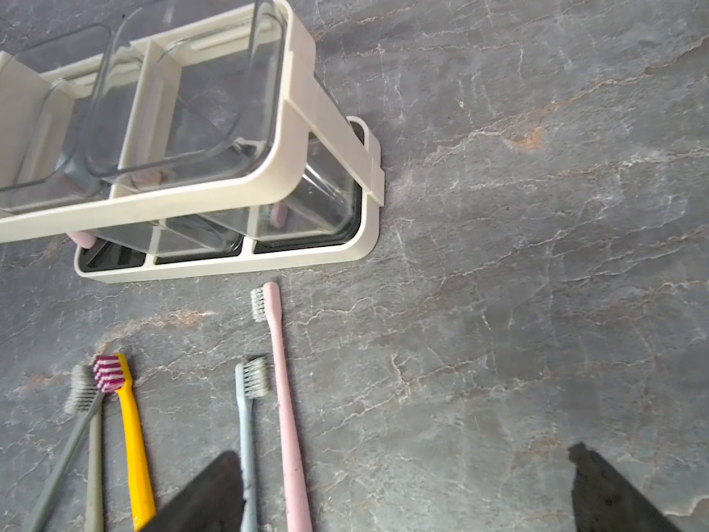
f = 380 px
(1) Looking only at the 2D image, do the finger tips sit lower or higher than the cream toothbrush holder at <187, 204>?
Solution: The finger tips are lower in the 2D image.
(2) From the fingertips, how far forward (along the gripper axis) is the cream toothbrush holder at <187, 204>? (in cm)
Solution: 8.6 cm more.
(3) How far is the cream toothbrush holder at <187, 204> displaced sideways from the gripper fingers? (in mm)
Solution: 91 mm left to line up with the cream toothbrush holder at <187, 204>.
